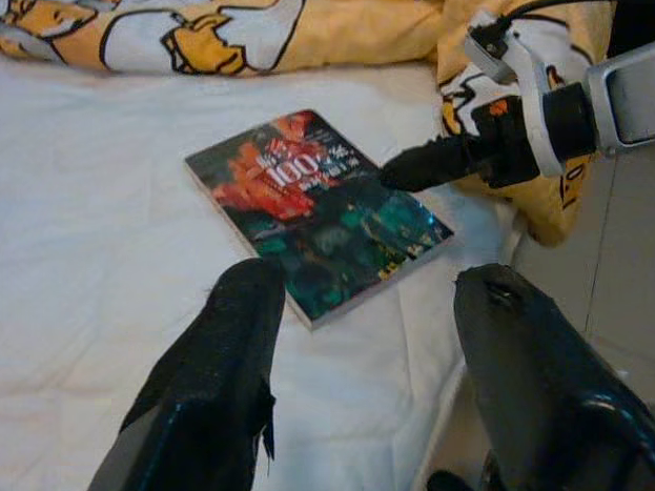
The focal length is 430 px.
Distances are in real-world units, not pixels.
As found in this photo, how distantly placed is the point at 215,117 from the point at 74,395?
29.2 cm

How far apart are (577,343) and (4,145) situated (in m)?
0.499

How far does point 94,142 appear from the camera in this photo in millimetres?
413

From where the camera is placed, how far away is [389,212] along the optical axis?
362 millimetres

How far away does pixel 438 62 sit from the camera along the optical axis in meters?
0.466

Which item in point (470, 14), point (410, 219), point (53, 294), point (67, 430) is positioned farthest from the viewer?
point (470, 14)

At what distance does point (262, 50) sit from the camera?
48.1 centimetres

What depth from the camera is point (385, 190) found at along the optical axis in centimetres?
37.6

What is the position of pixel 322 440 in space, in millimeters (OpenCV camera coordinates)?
(-3, 119, 258)

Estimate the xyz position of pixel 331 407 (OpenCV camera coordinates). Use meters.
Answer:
(0.003, 0.104, 0.270)

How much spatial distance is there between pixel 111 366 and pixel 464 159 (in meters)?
0.259

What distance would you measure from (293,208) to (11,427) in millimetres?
232

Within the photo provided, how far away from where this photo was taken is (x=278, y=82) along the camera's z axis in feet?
1.580

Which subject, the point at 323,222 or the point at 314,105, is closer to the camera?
the point at 323,222

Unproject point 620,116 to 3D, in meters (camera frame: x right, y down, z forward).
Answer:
(0.157, -0.069, 0.226)

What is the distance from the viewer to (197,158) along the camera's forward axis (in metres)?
0.389

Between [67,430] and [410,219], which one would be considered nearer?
[67,430]

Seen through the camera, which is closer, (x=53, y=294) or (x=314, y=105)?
(x=53, y=294)

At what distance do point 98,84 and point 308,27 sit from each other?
24.1 centimetres

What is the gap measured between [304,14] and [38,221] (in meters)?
0.345

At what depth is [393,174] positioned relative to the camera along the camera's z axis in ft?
0.997

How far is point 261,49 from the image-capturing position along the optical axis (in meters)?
0.481

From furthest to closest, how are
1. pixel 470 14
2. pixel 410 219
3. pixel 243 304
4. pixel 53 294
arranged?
pixel 470 14, pixel 410 219, pixel 53 294, pixel 243 304
